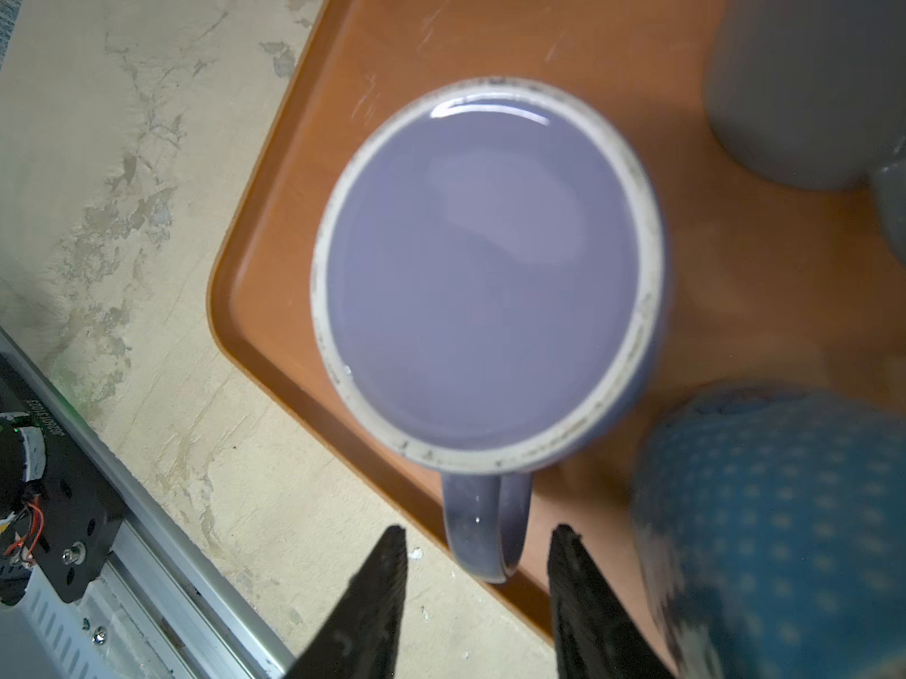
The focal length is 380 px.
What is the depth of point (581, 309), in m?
0.068
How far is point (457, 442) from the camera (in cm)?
7.3
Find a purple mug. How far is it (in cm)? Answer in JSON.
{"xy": [490, 295], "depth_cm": 7.5}
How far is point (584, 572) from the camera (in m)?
0.072
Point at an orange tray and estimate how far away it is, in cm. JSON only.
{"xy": [796, 303], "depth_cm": 12.9}
